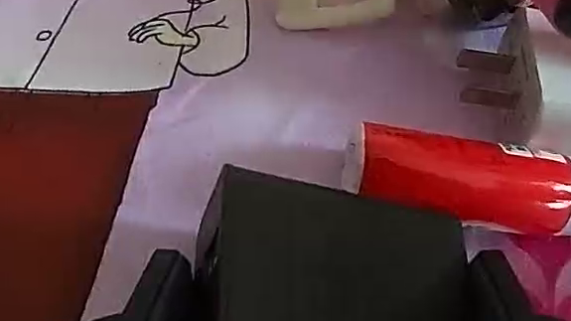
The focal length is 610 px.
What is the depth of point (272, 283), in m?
0.100
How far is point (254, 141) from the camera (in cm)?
15.0
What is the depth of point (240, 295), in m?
0.096
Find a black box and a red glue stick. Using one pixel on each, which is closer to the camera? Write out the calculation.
Black box: pixel (328, 301), depth ≈ 10.1 cm
Red glue stick: pixel (494, 185), depth ≈ 12.8 cm
Depths: 10.1 < 12.8
Closer: black box
